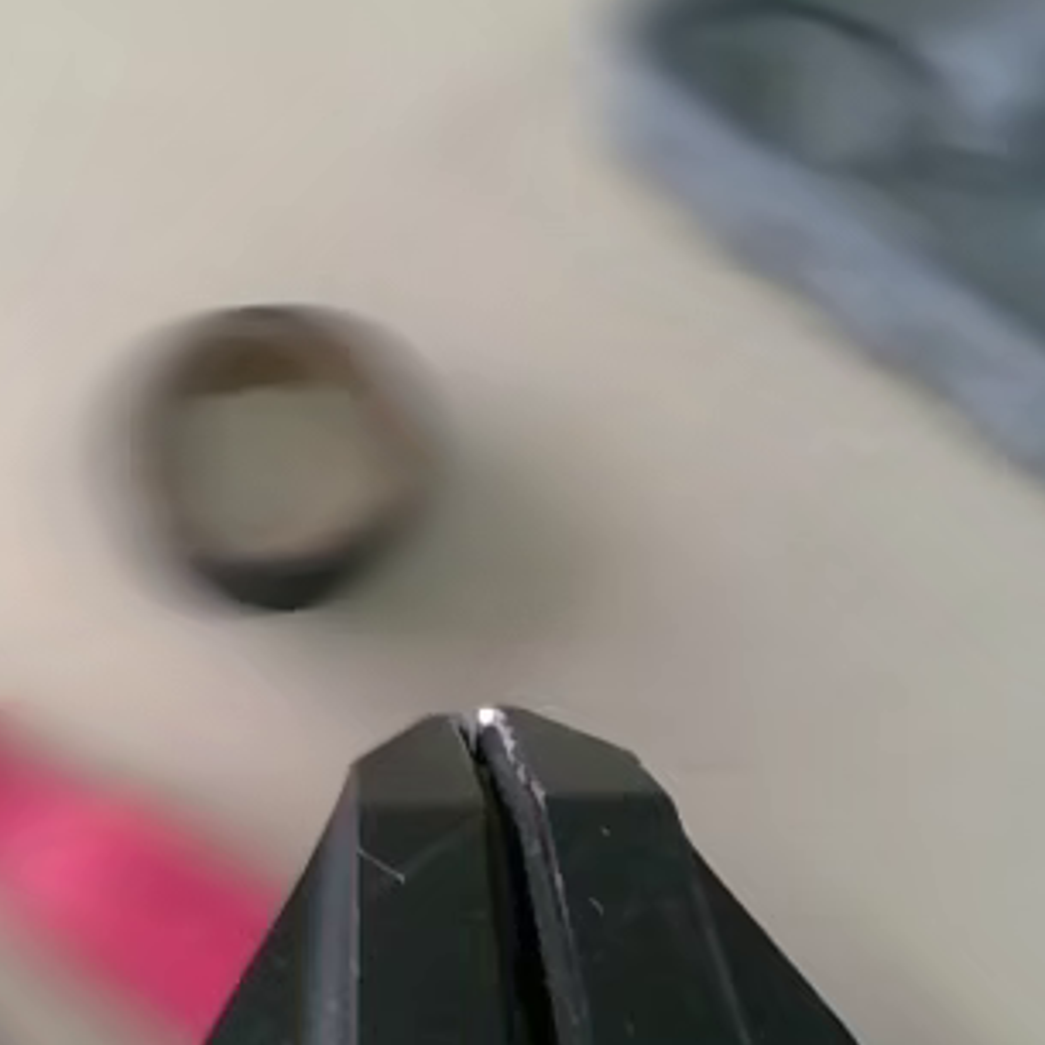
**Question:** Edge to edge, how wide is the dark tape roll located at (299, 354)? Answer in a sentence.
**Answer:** The dark tape roll located at (299, 354) measures 4.2 centimetres across.

